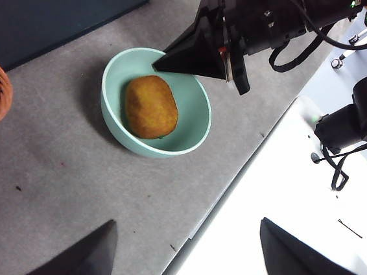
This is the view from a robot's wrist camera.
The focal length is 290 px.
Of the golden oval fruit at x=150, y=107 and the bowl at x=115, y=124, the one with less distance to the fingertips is the bowl.
